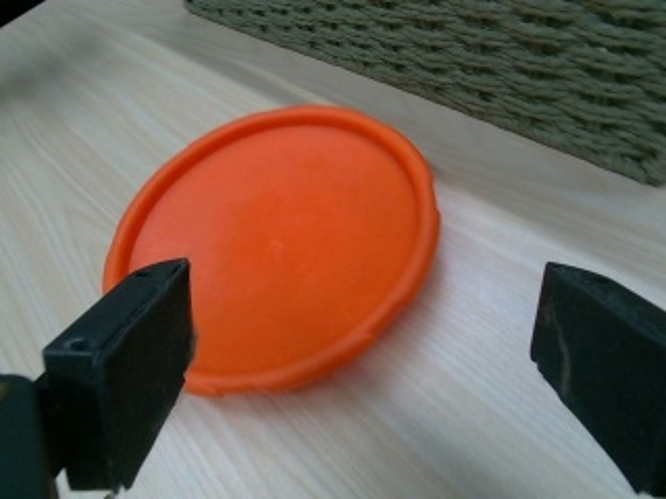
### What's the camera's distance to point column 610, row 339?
~7.6 centimeters

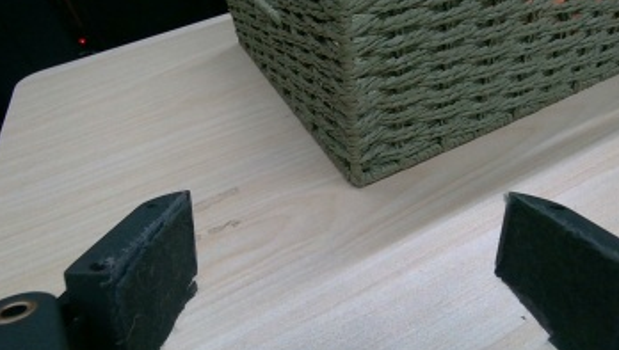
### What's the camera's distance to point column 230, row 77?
~35.7 centimeters

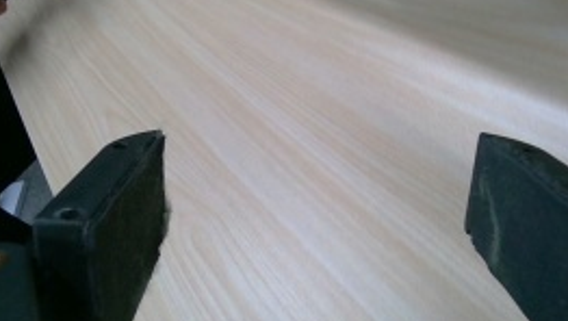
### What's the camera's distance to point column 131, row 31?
~35.4 centimeters

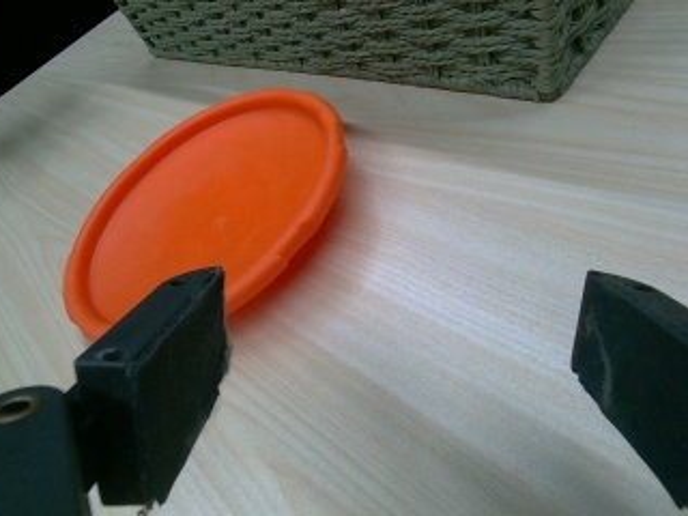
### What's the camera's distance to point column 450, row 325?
~15.4 centimeters

